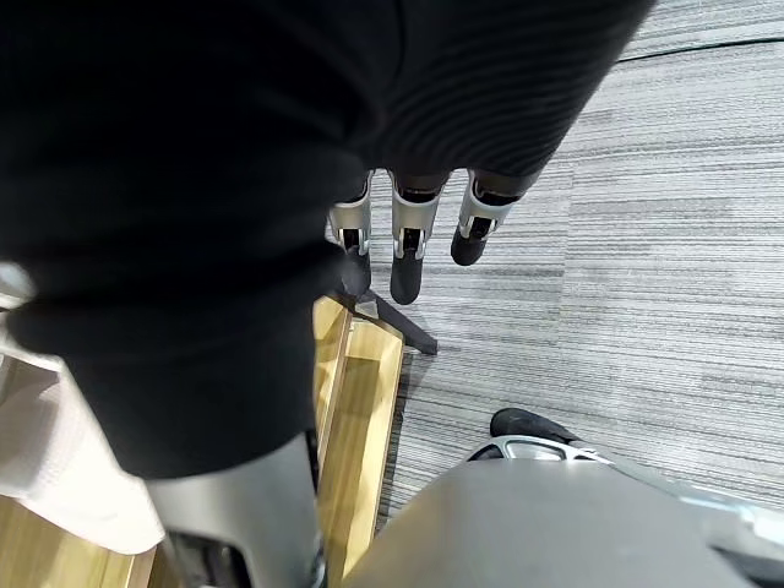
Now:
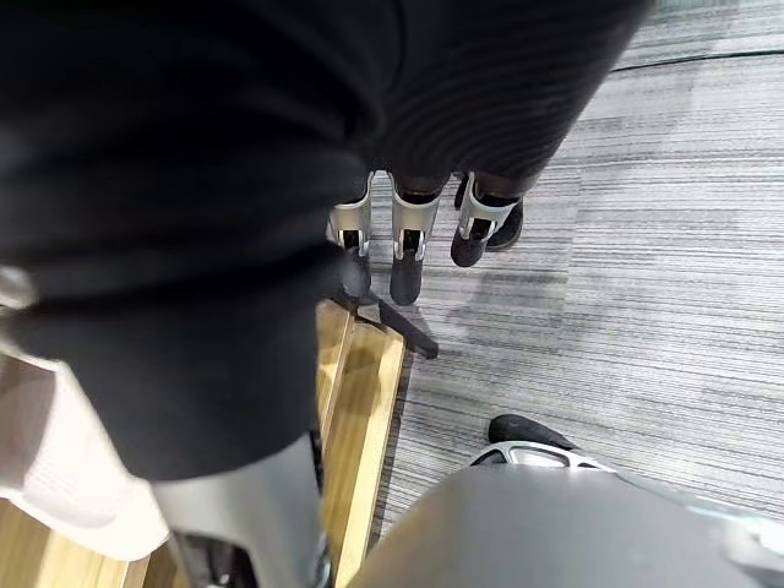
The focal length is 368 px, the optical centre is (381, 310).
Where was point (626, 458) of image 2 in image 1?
[628, 448]
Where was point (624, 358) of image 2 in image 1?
[623, 348]
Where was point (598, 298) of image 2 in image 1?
[595, 289]
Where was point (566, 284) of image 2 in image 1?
[563, 277]
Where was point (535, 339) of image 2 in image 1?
[534, 333]
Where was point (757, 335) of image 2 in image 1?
[755, 320]
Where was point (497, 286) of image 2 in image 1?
[495, 280]
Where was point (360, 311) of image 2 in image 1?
[358, 308]
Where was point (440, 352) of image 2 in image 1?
[439, 348]
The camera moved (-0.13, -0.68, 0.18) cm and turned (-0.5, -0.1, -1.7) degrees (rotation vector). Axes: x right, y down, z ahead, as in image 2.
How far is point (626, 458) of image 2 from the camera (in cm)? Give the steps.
Same point in image 1: (628, 448)
Lens distortion: small
Without the rotation = (628, 448) rotated by (0.5, 0.1, 1.7) degrees = (624, 452)
Disparity in y = 452 - 458 = -6 px, too small to triangulate
Estimated depth ≈ 46.0 cm
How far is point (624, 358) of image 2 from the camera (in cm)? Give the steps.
Same point in image 1: (623, 348)
Lens distortion: small
Without the rotation = (623, 348) rotated by (0.5, 0.1, 1.7) degrees = (623, 352)
Disparity in y = 352 - 358 = -6 px, too small to triangulate
Estimated depth ≈ 48.3 cm
